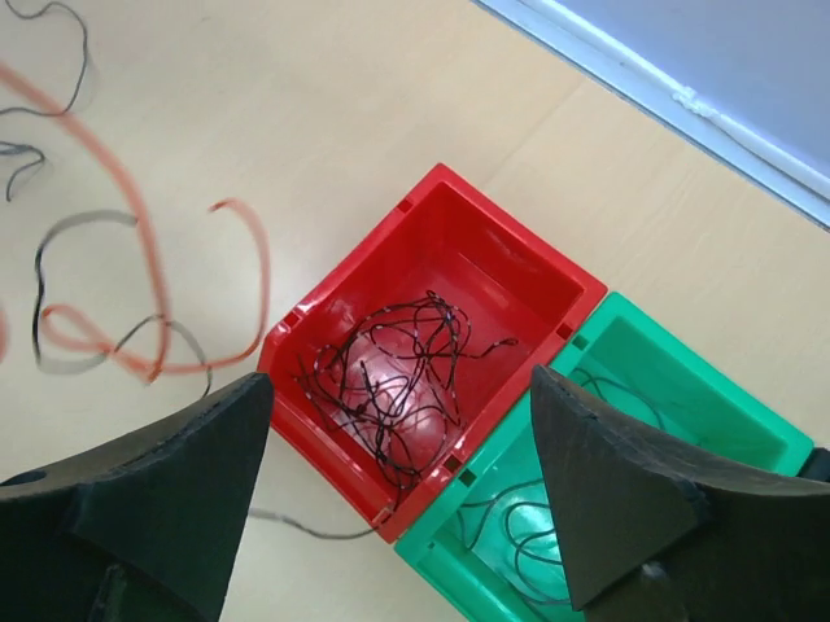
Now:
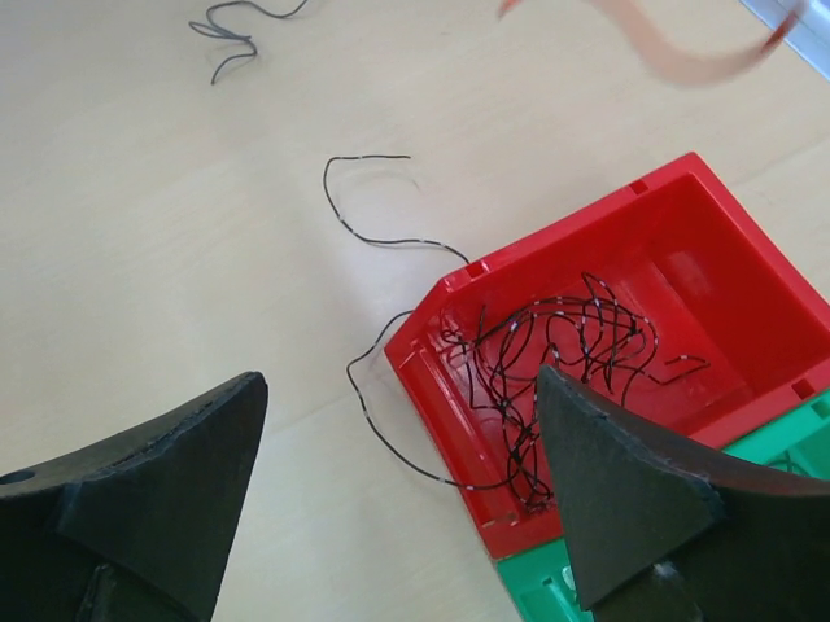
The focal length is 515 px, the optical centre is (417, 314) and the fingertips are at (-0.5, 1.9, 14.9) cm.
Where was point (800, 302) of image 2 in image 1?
[549, 263]
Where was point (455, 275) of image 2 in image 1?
[282, 324]
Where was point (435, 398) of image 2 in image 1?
[297, 432]
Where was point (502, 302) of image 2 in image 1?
[332, 331]
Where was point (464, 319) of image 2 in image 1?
[303, 356]
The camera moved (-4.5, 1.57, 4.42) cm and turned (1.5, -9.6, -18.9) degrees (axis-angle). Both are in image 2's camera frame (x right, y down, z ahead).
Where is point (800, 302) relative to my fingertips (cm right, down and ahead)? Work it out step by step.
Match in image 1: (549, 263)
Lens distortion: small
Without the rotation = (549, 263) rotated by (-1.5, 9.6, 18.9) degrees = (652, 337)
Shift in x = 652 - 800 = -148 px
Pixels from centre = 652 - 417 = 235 px
Depth = (focal length * move right - pixels from centre * move ahead) / shift = (515 * (-4.5) - 235 * 4.42) / (-148) = (-2317.5 - 1038.7) / (-148) = -3356.2 / (-148) = 22.7 cm
Right of the camera ≈ 17.2 cm
Down from the camera ≈ -0.5 cm
Offset = (right, down, depth) - fingertips = (17.2, -0.5, 22.7) - (-0.5, 1.9, 14.9) = (17.7, -2.4, 7.8) cm
Between the fingers? no
